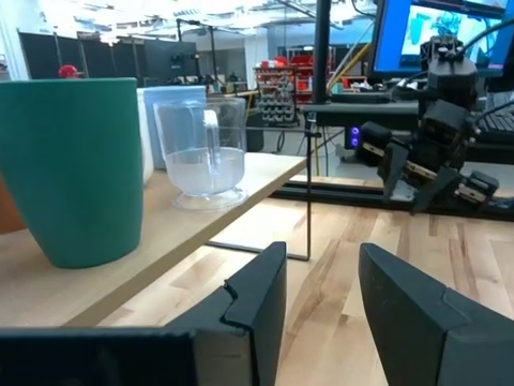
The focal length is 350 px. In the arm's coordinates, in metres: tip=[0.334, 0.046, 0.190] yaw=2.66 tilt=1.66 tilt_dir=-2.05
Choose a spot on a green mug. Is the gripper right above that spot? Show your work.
Green mug: pixel (64, 166)
Where the gripper would land: below the picture
Error right in the picture ≈ -0.124 m
Error up in the picture ≈ 0.066 m
Picture right, in the arm's axes = (cos(yaw), sin(yaw)) = (cos(2.66), sin(2.66)) = (-0.886, 0.463)
Picture up, in the arm's axes = (-sin(yaw), cos(yaw)) = (-0.463, -0.886)
Move = error right × picture right + error up × picture up = -0.124 × (-0.886, 0.463) + 0.066 × (-0.463, -0.886) = (0.079, -0.116) m
Target = tip + move = (0.334, 0.046) + (0.079, -0.116) = (0.413, -0.070) m
Distance to move = √(0.079² + (-0.116)²) = 0.140 m
Lined up (within 0.02 m)? 0.140 ≥ 0.02, so no
